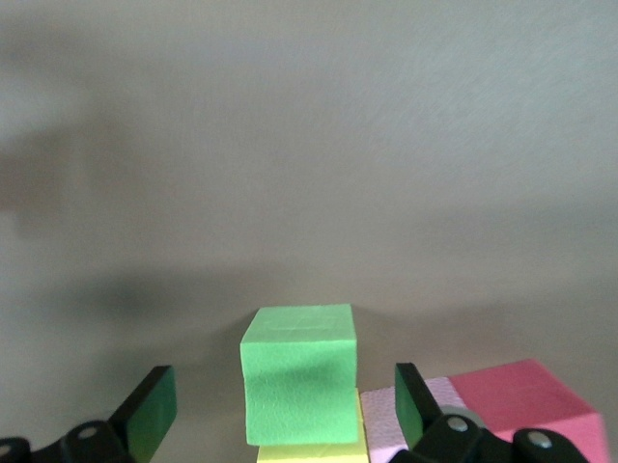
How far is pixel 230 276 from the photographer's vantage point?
0.248 m

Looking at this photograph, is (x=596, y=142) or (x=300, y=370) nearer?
(x=300, y=370)

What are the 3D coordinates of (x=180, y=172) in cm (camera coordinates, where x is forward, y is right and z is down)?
(24.1, -8.5, -3.9)

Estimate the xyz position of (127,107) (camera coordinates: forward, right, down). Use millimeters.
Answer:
(237, -117, -80)

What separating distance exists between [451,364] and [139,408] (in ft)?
0.656

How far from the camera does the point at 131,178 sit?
24.3 cm

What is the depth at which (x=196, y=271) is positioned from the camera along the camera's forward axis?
24.9 centimetres

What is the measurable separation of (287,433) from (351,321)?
67 millimetres

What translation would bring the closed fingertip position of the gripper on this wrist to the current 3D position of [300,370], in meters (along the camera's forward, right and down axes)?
(0.025, 0.006, 0.010)

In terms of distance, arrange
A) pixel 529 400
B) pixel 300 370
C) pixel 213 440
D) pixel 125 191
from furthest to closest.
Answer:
1. pixel 213 440
2. pixel 125 191
3. pixel 529 400
4. pixel 300 370

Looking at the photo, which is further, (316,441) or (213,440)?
(213,440)

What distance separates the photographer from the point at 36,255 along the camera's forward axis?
0.254m

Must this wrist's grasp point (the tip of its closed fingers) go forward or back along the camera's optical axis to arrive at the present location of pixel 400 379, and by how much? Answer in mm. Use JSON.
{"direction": "back", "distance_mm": 25}

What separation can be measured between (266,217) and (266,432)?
124 mm

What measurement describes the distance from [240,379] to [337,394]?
0.311 feet

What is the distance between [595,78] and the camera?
21.9 cm

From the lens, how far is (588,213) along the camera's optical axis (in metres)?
0.229

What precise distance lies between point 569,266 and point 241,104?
23.0 centimetres

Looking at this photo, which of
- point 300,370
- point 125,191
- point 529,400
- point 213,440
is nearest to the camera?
point 300,370

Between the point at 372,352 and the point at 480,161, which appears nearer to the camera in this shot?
the point at 480,161

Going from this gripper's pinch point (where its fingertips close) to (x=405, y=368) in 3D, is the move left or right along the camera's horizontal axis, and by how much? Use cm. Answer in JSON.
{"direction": "right", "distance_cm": 4.6}

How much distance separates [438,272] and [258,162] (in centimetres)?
13.5

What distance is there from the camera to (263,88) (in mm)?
231

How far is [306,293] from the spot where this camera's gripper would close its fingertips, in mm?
85

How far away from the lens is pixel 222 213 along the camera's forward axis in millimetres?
243

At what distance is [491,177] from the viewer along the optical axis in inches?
9.05

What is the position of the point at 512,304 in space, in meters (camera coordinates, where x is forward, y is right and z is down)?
(0.240, 0.130, 0.046)
